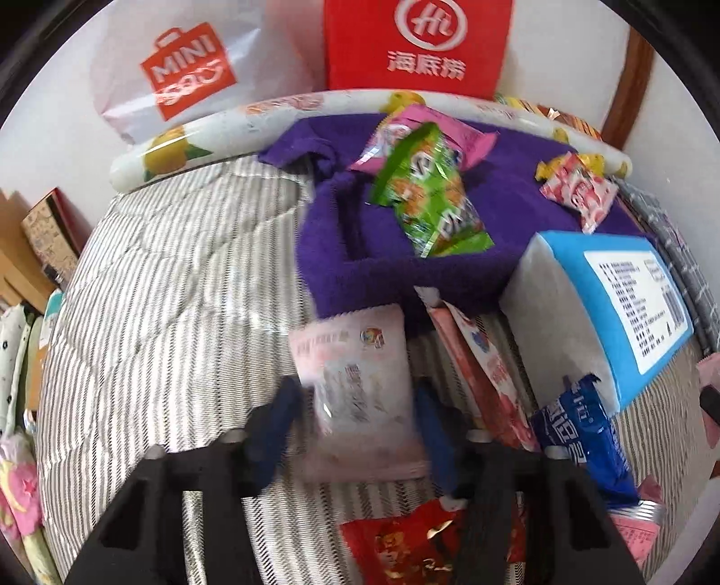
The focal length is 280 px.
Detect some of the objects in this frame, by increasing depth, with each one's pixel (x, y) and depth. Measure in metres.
1. red and white packet: [496, 406]; 0.088 m
2. pink snack bag: [356, 364]; 0.109 m
3. green snack bag: [420, 178]; 0.134 m
4. white patterned roll: [226, 134]; 0.206 m
5. purple towel: [492, 170]; 0.231 m

